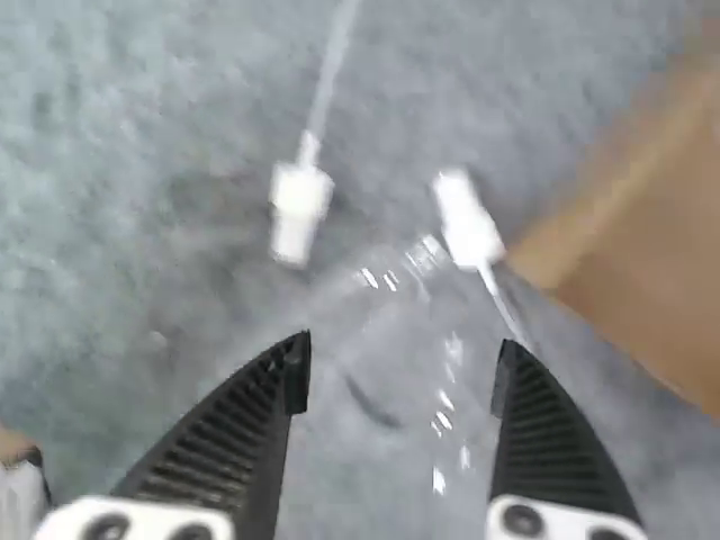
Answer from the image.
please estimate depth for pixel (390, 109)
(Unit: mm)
Roughly 226 mm.
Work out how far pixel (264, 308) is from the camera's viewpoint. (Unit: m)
Roughly 0.24 m.
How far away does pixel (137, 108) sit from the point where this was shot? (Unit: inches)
Roughly 9 in.
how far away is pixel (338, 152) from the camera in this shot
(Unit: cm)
Roughly 23 cm.
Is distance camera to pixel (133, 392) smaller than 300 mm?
Yes.
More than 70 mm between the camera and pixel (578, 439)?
Yes.
